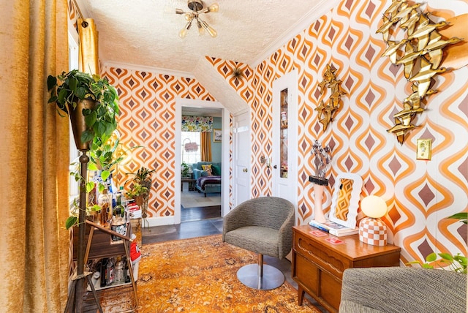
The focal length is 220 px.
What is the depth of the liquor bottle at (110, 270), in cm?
194.7
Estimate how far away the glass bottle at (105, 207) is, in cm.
179.6
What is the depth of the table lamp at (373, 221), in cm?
160.1
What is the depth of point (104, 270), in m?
1.944
